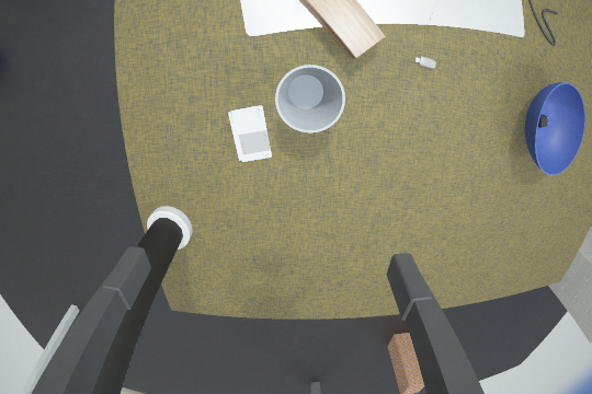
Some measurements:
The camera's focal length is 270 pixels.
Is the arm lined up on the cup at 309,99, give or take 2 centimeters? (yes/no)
No.
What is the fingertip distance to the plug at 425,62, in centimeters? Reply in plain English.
Measured from the fingertips, the plug at 425,62 is 40.7 centimeters away.
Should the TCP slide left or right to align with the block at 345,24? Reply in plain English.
Horizontally, the block at 345,24 is offset from the gripper to the right.
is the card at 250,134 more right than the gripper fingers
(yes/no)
No.
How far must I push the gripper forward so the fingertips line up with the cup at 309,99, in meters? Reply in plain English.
The fingertips would come level with the cup at 309,99 after a forward move of 0.331 meters.
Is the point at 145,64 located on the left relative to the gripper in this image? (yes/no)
Yes.
